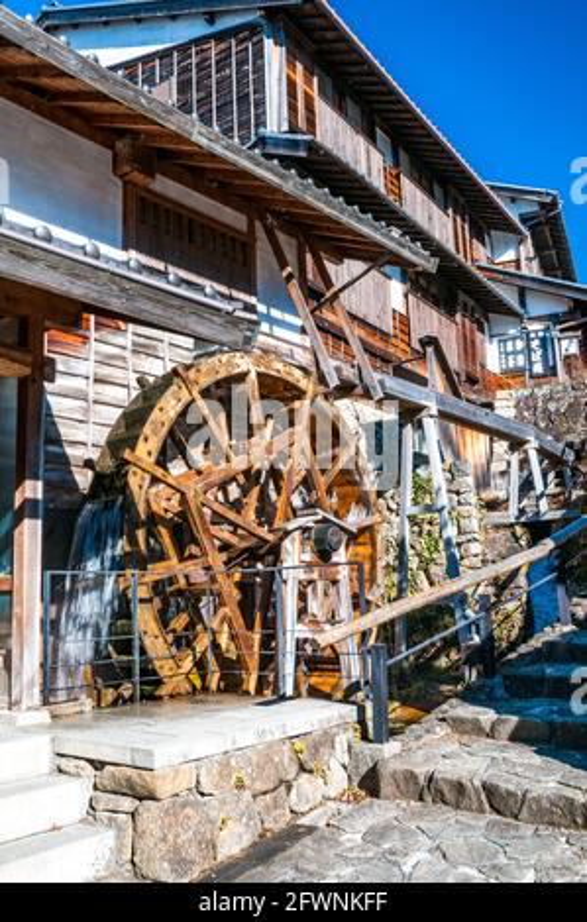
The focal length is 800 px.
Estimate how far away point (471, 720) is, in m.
5.598
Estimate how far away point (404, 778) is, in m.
4.703
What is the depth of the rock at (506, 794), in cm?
428.5
